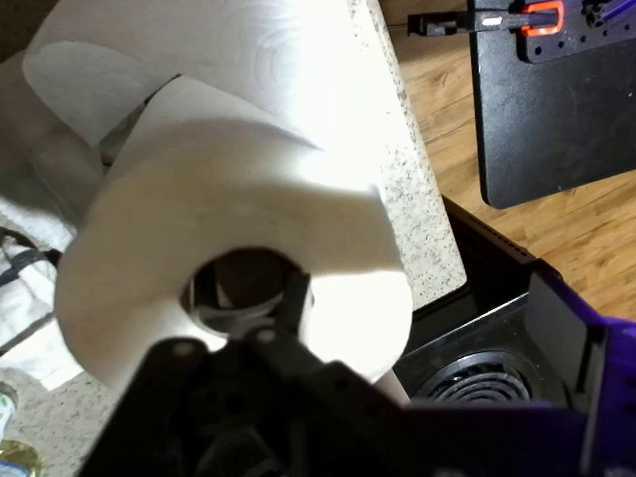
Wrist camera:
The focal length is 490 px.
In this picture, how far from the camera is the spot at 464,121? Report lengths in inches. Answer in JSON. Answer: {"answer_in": 56.3}
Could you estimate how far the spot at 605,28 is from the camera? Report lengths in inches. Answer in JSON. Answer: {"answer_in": 19.0}
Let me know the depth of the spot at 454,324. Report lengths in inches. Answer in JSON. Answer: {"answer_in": 21.2}
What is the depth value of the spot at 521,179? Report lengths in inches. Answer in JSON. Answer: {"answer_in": 21.4}
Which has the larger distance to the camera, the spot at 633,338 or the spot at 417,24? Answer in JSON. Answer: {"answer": "spot at 417,24"}
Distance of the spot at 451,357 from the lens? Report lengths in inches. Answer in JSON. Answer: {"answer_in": 21.6}
